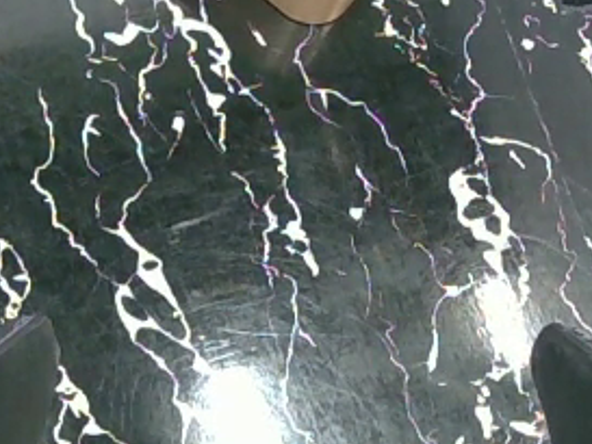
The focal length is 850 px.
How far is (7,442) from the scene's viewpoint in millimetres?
126

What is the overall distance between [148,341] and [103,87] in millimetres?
114

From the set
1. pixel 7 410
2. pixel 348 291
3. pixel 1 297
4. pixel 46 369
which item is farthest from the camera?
pixel 348 291

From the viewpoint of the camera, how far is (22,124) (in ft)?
1.19

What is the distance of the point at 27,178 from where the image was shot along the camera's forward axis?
358 mm

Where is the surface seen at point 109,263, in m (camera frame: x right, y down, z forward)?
(-0.078, 0.017, 0.357)

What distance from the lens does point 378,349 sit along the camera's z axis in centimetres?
37.7

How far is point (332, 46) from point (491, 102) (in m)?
0.09

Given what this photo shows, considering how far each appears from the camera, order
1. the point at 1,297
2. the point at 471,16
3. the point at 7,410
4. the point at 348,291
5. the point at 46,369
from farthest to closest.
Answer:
1. the point at 471,16
2. the point at 348,291
3. the point at 1,297
4. the point at 46,369
5. the point at 7,410

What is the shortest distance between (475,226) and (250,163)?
0.369ft

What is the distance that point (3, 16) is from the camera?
37.3 centimetres

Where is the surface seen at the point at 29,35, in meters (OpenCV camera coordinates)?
(-0.117, -0.082, 0.373)

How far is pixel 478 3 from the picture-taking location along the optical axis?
437 mm

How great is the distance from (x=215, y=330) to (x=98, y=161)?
3.50 inches

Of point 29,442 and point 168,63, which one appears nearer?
point 29,442

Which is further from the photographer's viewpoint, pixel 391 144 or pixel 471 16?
pixel 471 16

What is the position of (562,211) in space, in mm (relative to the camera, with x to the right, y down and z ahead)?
(133, -5, 418)

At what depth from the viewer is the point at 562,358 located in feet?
0.46

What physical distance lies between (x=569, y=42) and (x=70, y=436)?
1.034 ft

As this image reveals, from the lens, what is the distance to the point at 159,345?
0.35 metres

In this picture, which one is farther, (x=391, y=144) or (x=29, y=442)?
(x=391, y=144)

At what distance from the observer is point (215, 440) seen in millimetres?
350

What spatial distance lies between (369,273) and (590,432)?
26.0cm
